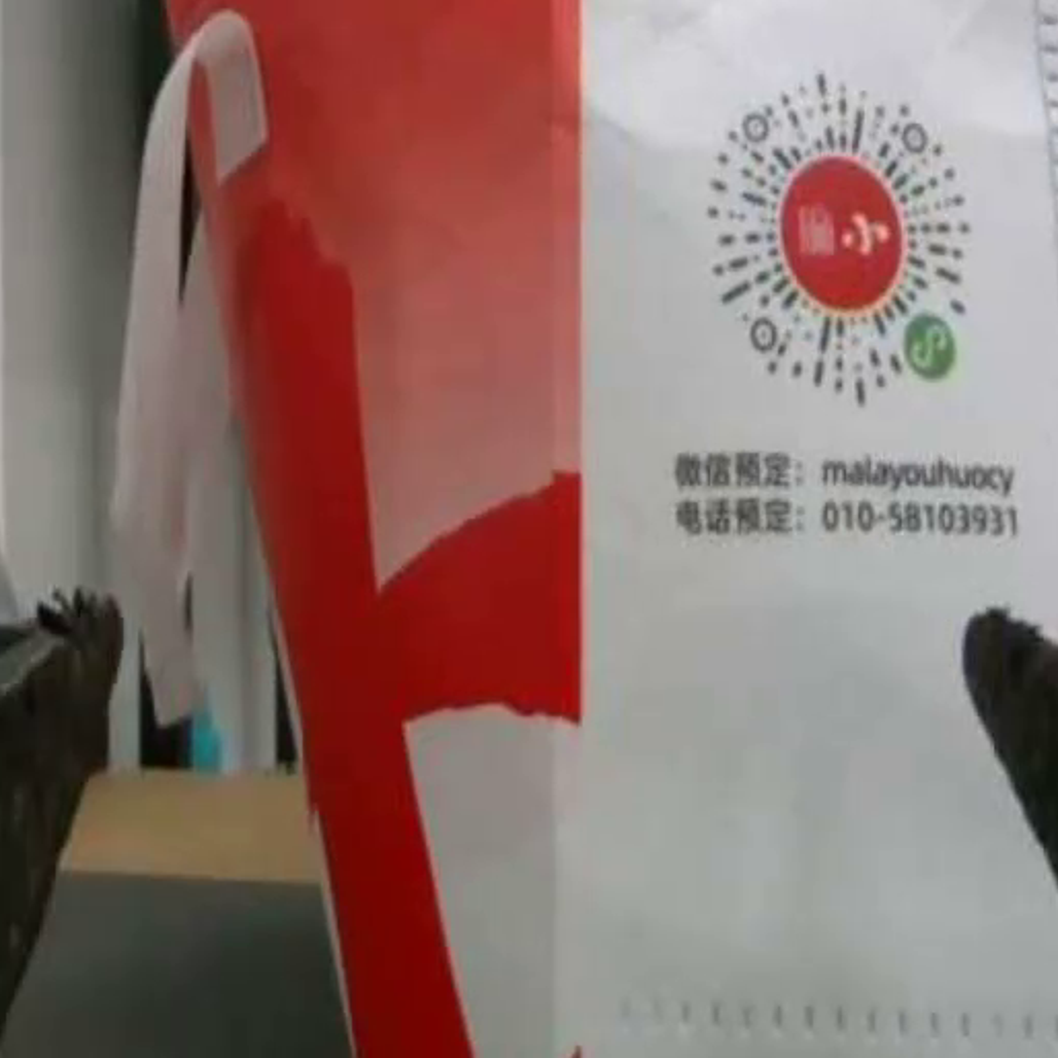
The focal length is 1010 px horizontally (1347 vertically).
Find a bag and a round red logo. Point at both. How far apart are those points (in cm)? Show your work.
Bag: at (653, 256), depth ≈ 17.9 cm
Round red logo: at (838, 208), depth ≈ 18.0 cm
Gap in the image plane ≈ 3.4 cm
Depth gap = 18.0 - 17.9 = 0.1 cm
Straight-line distance = √(gap in the image plane² + depth gap²) = √(3.4² + 0.1²) = 3.4 cm
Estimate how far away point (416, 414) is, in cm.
19.8
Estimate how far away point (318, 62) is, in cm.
21.7
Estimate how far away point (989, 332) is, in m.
0.18
